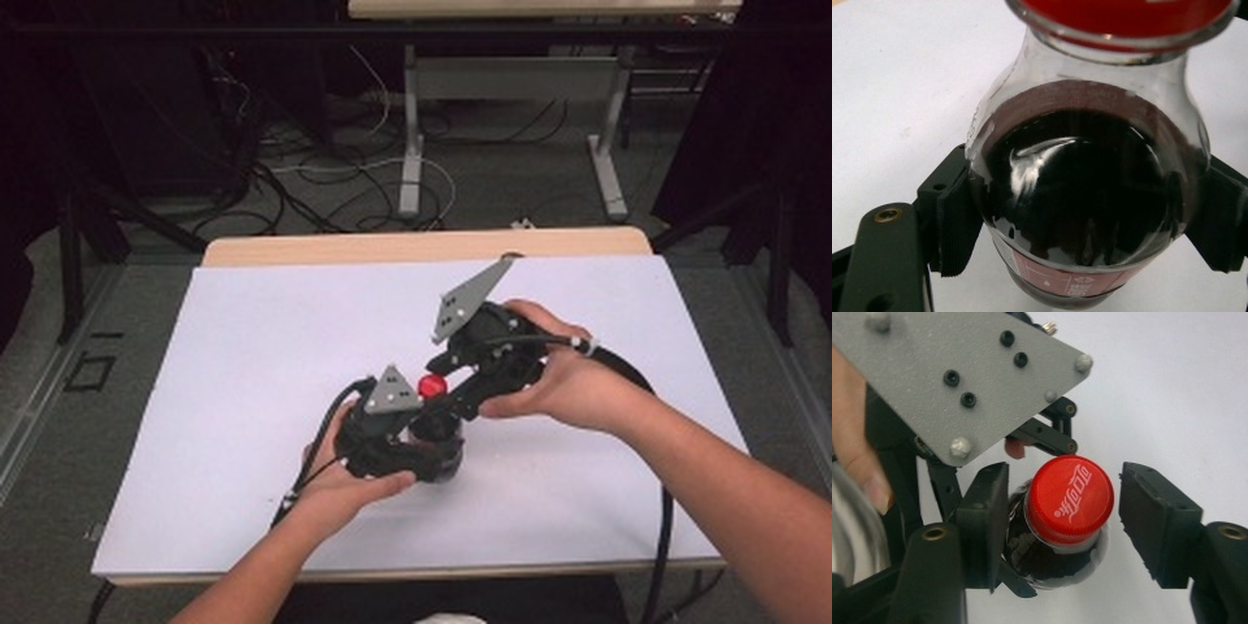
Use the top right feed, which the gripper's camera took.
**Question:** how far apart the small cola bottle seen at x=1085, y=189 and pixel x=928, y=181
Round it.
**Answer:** 4 cm.

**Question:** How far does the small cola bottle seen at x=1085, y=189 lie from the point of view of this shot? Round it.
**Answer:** 7 cm.

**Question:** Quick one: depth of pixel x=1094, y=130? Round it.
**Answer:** 7 cm.

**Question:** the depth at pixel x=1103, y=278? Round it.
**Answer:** 8 cm.

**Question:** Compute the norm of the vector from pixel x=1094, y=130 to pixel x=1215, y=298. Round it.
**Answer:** 17 cm.

